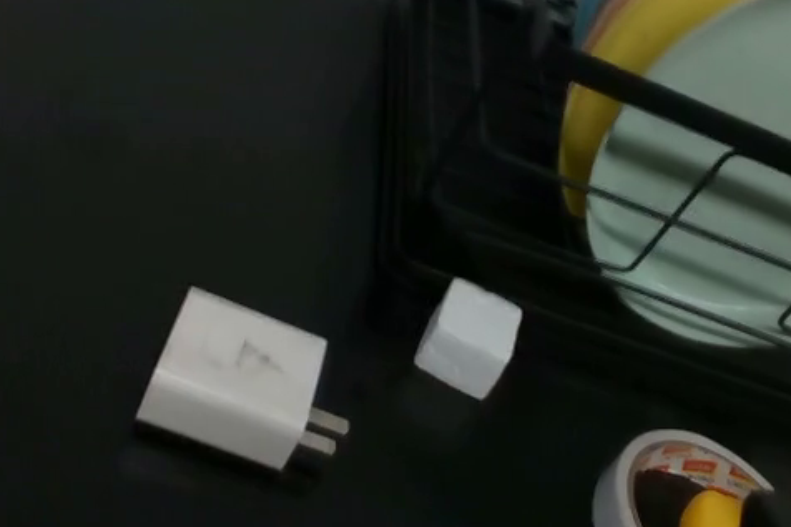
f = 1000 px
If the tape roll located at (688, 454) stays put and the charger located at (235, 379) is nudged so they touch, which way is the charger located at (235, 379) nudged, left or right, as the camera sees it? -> Right
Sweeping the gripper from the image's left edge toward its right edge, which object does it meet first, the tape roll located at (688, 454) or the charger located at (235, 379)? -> The charger
